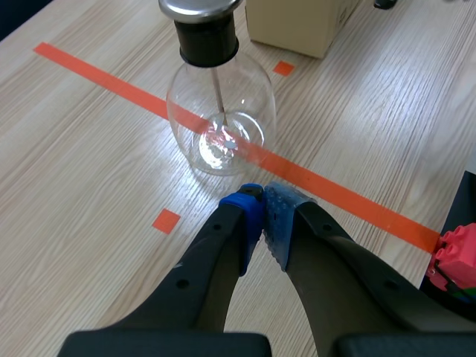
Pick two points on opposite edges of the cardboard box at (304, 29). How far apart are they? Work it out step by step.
True size: about 10.7 cm
Edges: (248, 29), (341, 29)
Size in the image = 341 - 248 = 93 px
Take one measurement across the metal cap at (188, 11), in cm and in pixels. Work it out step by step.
True size: about 3.8 cm
Edges: (163, 11), (231, 11)
Size in the image = 231 - 163 = 68 px
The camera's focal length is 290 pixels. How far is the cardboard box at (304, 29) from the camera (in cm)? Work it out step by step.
Depth = focal length * true size / size in the image = 290 * 10.7 / 93 = 33.4 cm
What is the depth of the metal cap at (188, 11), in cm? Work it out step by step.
Depth = focal length * true size / size in the image = 290 * 3.8 / 68 = 16.2 cm
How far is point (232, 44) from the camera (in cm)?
18.8
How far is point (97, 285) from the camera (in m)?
0.254
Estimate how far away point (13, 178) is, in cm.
31.3
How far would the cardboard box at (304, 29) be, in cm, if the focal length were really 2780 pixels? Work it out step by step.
Depth = focal length * true size / size in the image = 2780 * 10.7 / 93 = 319.8 cm
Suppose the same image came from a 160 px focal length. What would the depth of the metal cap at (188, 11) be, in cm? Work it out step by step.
Depth = focal length * true size / size in the image = 160 * 3.8 / 68 = 8.9 cm
